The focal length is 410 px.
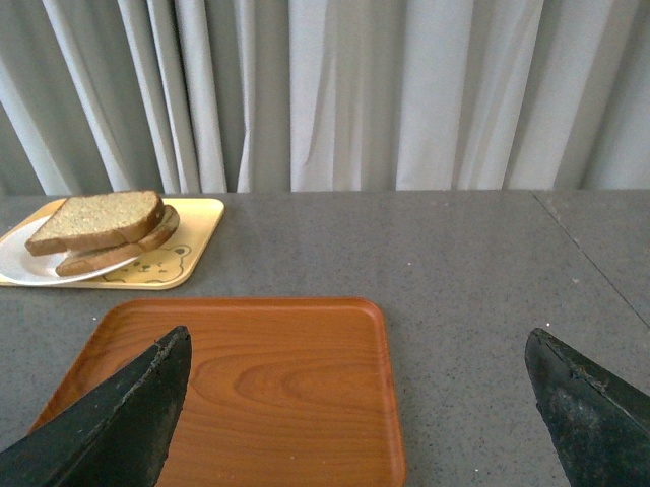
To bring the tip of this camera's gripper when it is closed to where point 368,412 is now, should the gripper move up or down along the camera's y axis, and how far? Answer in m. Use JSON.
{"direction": "down", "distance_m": 0.120}

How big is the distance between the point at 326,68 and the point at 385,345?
396 mm

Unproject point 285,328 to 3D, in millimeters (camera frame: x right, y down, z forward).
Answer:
(-42, 86, 436)

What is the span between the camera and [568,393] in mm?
83

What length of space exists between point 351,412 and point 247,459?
94 mm

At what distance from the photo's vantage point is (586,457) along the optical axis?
7.9 cm

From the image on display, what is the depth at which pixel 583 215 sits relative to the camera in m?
0.63

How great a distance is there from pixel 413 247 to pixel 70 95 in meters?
0.60

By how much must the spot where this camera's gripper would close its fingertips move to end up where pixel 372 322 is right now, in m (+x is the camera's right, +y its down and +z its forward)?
(0.043, 0.058, 0.340)

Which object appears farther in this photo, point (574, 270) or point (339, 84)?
point (339, 84)

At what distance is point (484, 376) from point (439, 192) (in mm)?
394

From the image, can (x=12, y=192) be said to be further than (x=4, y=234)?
Yes

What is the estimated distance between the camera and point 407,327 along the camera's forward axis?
437 mm

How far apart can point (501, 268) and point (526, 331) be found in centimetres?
11.1

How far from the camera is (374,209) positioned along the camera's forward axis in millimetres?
663

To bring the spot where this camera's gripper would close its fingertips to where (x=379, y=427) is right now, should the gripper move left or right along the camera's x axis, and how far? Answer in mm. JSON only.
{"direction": "right", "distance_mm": 38}

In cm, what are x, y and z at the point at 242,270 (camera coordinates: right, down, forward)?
(-10.9, 2.9, 53.0)

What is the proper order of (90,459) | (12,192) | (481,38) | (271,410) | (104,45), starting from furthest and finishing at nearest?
(12,192) → (104,45) → (481,38) → (271,410) → (90,459)

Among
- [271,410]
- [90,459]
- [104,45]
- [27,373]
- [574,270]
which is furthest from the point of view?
[104,45]

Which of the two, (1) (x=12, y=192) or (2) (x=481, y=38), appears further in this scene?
(1) (x=12, y=192)

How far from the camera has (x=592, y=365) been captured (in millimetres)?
82

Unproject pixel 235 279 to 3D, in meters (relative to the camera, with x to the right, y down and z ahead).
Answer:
(-0.114, 0.040, 0.514)

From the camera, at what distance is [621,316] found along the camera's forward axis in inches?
17.53

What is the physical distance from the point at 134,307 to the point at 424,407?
0.34 m

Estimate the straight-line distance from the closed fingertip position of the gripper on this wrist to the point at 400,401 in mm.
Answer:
291

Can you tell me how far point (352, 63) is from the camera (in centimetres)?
58.5

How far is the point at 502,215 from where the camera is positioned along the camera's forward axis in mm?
636
